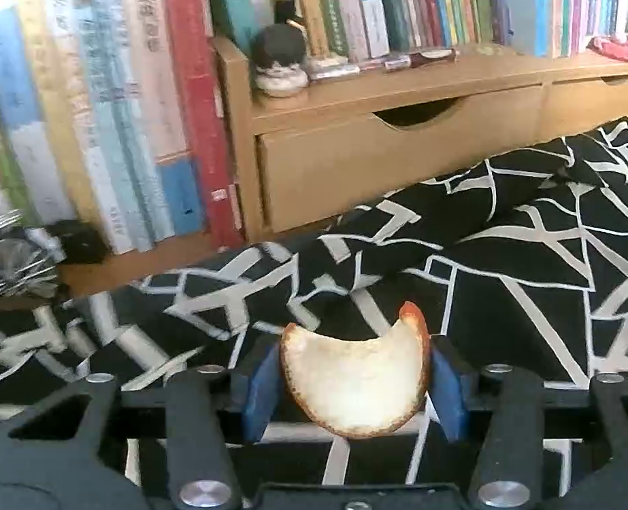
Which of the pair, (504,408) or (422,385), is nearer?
(504,408)

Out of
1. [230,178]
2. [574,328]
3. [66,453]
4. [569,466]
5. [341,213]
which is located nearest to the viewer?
[66,453]

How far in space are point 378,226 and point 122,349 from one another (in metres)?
0.179

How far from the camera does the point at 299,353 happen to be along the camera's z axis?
0.484 ft

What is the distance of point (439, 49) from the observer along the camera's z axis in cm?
36.4

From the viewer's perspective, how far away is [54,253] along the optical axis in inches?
11.29

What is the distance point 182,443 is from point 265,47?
0.843ft

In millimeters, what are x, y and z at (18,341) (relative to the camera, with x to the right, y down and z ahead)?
(-174, 52, 261)

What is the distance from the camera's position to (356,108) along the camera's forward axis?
0.316m

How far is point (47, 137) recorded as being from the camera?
289 millimetres

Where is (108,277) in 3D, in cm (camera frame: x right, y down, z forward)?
(-14.3, 1.7, 33.4)

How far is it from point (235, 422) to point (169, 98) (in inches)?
9.74

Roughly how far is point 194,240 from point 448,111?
0.205 meters

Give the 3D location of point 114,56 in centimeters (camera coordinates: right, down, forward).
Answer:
(-11.9, -11.4, 26.6)

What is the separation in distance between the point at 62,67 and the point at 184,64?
0.077 metres

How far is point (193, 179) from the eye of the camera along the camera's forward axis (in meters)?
0.337

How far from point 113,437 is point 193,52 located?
0.223 metres

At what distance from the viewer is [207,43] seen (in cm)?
25.4

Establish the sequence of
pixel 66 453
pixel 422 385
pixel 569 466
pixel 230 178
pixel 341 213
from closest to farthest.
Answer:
pixel 66 453 → pixel 422 385 → pixel 569 466 → pixel 230 178 → pixel 341 213

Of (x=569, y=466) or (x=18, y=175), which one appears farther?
(x=18, y=175)

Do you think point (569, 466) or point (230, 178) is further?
point (230, 178)

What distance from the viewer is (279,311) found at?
282mm

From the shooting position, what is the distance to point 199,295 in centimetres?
28.6
